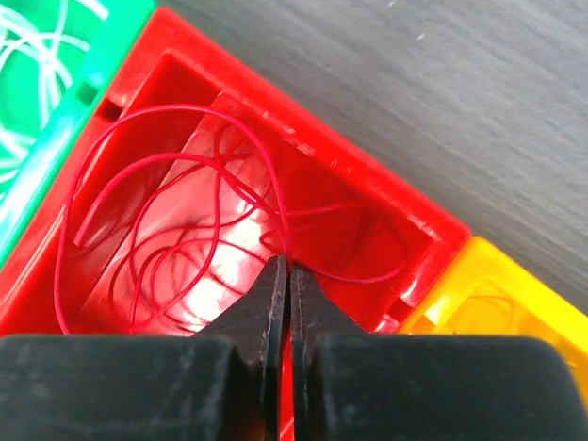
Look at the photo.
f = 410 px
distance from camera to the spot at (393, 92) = 8in.
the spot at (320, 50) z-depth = 8in.
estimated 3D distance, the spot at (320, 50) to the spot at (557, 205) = 6in.
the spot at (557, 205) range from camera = 8in.
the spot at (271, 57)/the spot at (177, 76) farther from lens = The spot at (271, 57).
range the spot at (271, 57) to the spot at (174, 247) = 4in.
